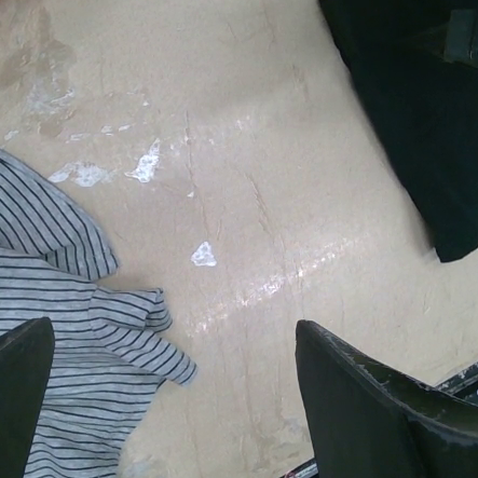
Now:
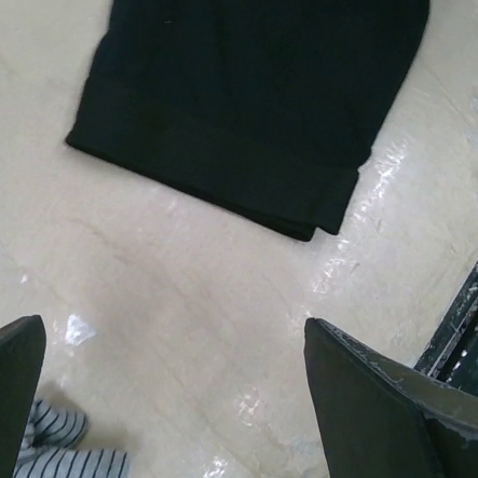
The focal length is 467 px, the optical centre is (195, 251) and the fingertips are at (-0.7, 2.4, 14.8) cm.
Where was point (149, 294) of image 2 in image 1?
[265, 262]
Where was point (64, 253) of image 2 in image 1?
[229, 194]
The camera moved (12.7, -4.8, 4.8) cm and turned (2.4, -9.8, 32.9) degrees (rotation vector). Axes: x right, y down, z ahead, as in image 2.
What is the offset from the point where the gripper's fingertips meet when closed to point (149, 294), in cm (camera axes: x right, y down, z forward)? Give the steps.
Match in image 1: (265, 262)
Lens distortion: small
Corrected for the turn = (265, 262) rotated by (-2.4, 9.8, -32.9) degrees = (345, 217)
Parallax in x = 345 - 149 = 196 px
Pixels from centre = 345 - 195 = 150 px
Depth = (focal length * move right - pixels from centre * move ahead) / parallax = (467 * 12.7 - 150 * 4.8) / 196 = (5930.9 - 720) / 196 = 5210.9 / 196 = 26.6 cm
Right of the camera = (x - centre x) * depth / focal length = (149 - 195) * 26.6 / 467 = -2.6 cm
Down from the camera = (y - centre y) * depth / focal length = (294 - 251) * 26.6 / 467 = 2.4 cm
Offset = (right, down, depth) - fingertips = (-2.6, 2.4, 26.6) - (-0.7, 2.4, 14.8) = (-1.9, 0.0, 11.8) cm
Would closing now pinch that exact spot? no
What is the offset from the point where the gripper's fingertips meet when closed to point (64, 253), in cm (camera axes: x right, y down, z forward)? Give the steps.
Match in image 1: (229, 194)
Lens distortion: small
Corrected for the turn = (229, 194) rotated by (-2.4, 9.8, -32.9) degrees = (274, 180)
Parallax in x = 274 - 64 = 210 px
Pixels from centre = 274 - 195 = 79 px
Depth = (focal length * move right - pixels from centre * move ahead) / parallax = (467 * 12.7 - 79 * 4.8) / 210 = (5930.9 - 379.2) / 210 = 5551.7 / 210 = 26.4 cm
Right of the camera = (x - centre x) * depth / focal length = (64 - 195) * 26.4 / 467 = -7.4 cm
Down from the camera = (y - centre y) * depth / focal length = (253 - 251) * 26.4 / 467 = 0.1 cm
Offset = (right, down, depth) - fingertips = (-7.4, 0.1, 26.4) - (-0.7, 2.4, 14.8) = (-6.7, -2.3, 11.6) cm
Would closing now pinch that exact spot? no
